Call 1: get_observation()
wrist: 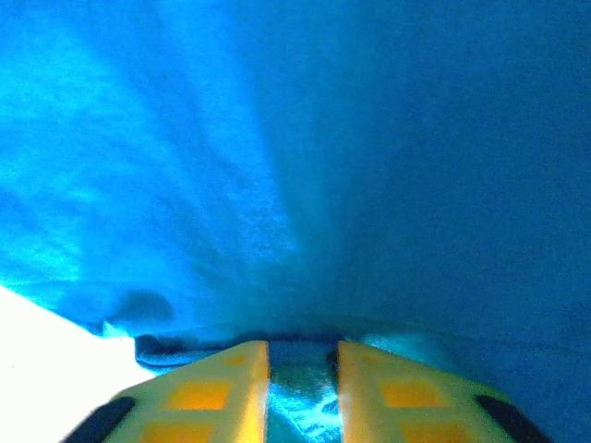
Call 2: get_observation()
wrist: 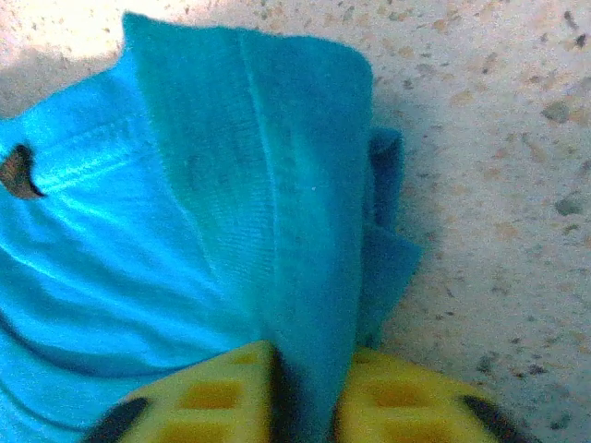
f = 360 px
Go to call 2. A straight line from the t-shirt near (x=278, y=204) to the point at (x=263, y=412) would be 0.039m long.
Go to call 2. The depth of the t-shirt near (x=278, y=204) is 0.076m.
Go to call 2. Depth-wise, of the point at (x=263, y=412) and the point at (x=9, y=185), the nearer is the point at (x=263, y=412).
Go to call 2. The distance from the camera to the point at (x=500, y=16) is 0.067m.
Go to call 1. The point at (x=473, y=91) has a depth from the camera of 0.068m.
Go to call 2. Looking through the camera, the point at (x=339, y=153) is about 0.068m away.
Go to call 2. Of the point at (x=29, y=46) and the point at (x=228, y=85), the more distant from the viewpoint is the point at (x=29, y=46).
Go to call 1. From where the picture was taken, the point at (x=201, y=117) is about 0.087m away.
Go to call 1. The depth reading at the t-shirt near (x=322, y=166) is 0.082m.
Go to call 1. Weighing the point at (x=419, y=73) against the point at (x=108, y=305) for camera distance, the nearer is the point at (x=419, y=73).
